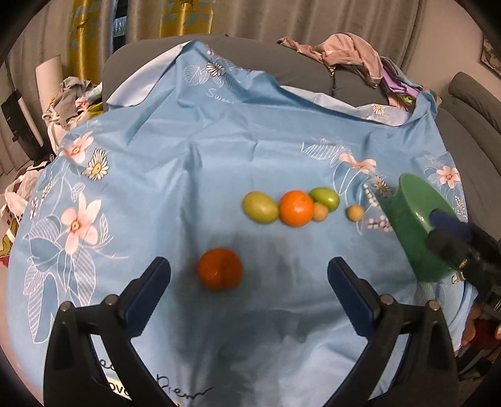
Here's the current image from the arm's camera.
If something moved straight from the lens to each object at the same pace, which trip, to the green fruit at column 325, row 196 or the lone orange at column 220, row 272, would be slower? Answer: the green fruit
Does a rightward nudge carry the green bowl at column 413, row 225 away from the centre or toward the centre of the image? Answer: away from the centre
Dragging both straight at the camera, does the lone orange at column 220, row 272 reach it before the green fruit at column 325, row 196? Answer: yes
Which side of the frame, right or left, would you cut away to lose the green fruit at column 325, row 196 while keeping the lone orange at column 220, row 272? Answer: right
